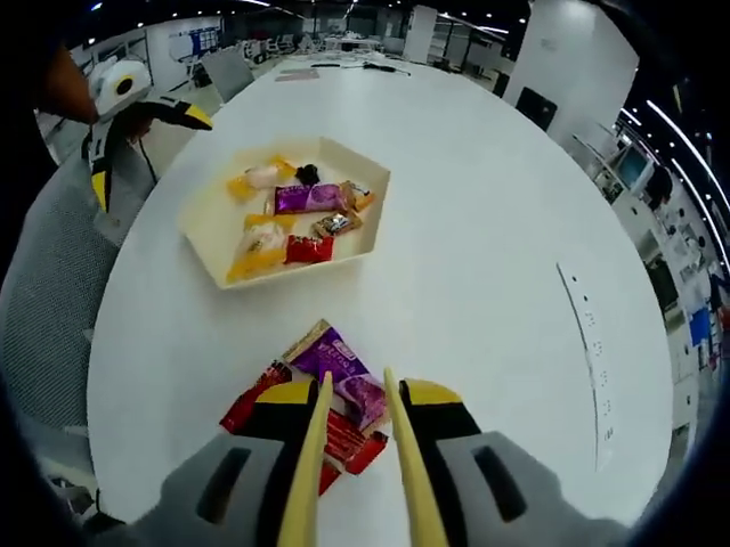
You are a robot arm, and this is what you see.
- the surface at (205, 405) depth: 133 millimetres
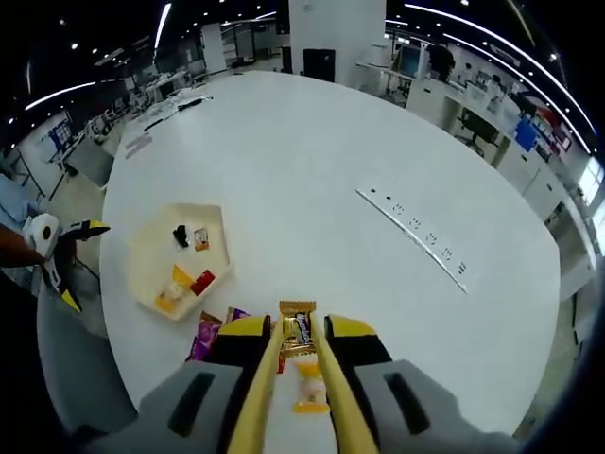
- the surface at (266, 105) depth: 672 millimetres
